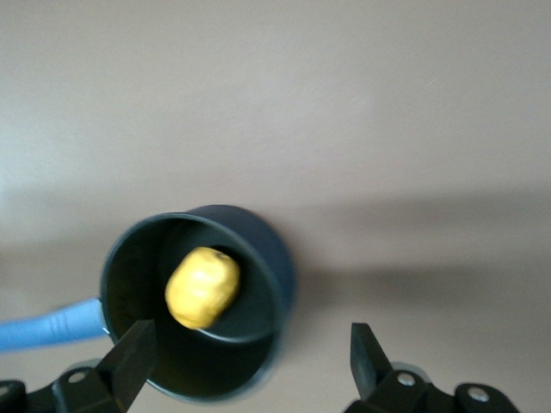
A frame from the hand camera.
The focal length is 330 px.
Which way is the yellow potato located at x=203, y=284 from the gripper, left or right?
left
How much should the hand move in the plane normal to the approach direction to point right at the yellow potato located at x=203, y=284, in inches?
left by 2.3 inches, down by 1.2 inches
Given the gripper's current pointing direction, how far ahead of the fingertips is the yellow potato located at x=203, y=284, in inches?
about 5.8 inches
